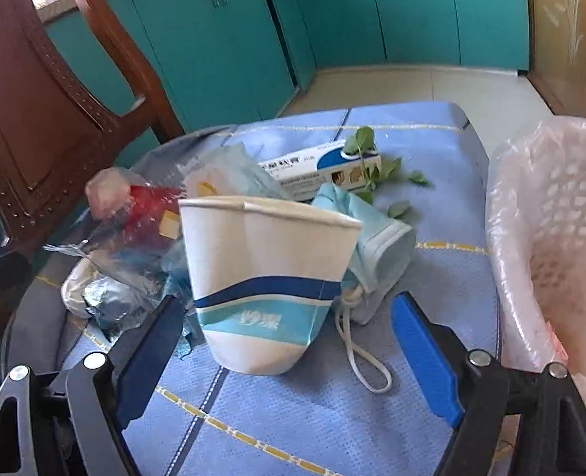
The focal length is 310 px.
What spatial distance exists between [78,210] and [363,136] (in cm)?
33.0

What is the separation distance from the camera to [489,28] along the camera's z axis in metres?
1.029

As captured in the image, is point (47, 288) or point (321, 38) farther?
point (321, 38)

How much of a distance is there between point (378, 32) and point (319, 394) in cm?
169.8

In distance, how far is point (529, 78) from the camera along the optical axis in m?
1.098

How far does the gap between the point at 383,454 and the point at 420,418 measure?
0.026 m

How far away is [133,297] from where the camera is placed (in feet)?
0.628

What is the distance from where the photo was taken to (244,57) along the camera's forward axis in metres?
0.994

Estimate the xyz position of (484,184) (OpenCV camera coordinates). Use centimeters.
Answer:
(16.4, -4.2, 22.0)

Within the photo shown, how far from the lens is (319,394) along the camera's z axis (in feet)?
0.497

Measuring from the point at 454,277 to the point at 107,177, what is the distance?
34.6cm

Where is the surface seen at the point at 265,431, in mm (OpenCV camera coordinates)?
(-15, 108, 145)

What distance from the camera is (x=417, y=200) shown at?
223 mm

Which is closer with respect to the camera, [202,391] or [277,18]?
[202,391]

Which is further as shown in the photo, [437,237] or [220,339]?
[437,237]

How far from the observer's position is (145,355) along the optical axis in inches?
3.13

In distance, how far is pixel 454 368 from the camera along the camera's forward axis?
0.068 meters

